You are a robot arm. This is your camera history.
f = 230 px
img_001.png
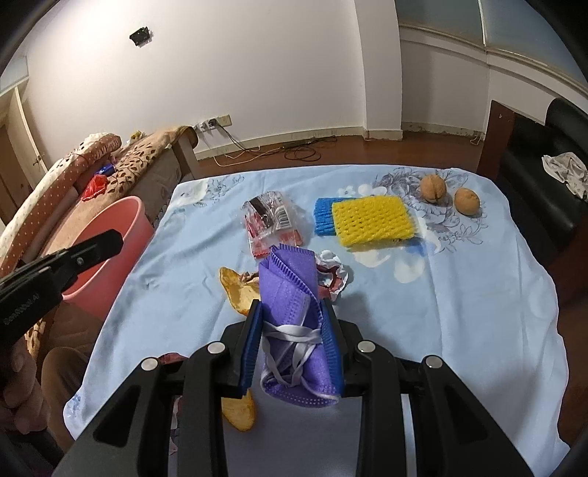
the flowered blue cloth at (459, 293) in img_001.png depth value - 6.5 in
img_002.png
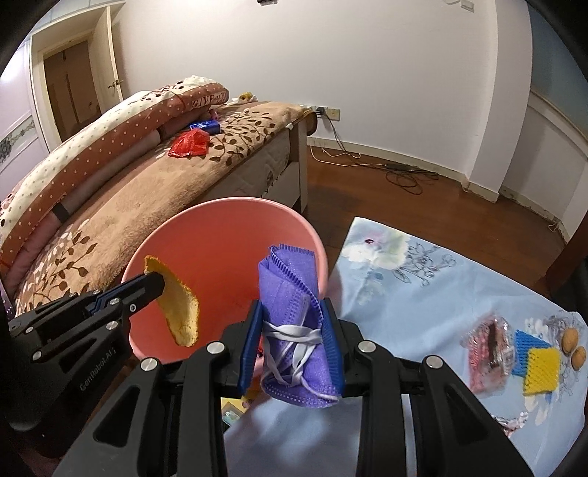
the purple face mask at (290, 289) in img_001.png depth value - 4.6 in
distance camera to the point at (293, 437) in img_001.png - 4.7 in
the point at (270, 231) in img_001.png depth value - 9.3 in
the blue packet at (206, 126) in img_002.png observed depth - 19.4 in
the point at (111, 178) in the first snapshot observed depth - 20.7 in
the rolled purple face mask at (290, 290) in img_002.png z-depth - 4.6 in
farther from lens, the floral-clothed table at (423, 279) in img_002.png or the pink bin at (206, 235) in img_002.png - The pink bin
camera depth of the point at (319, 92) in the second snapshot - 50.8 in
